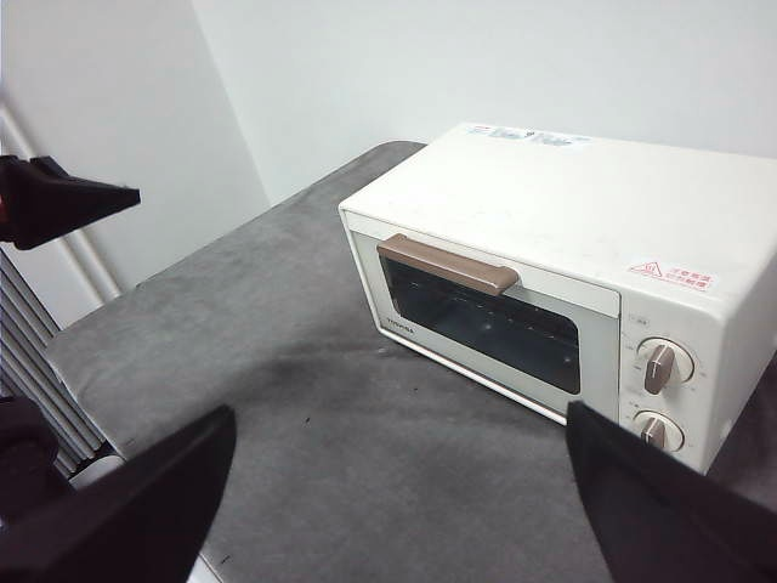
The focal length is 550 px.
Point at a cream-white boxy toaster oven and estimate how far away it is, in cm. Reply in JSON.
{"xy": [562, 267], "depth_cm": 39.2}
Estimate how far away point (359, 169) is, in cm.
111.6
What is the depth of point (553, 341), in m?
0.448
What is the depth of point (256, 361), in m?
0.698
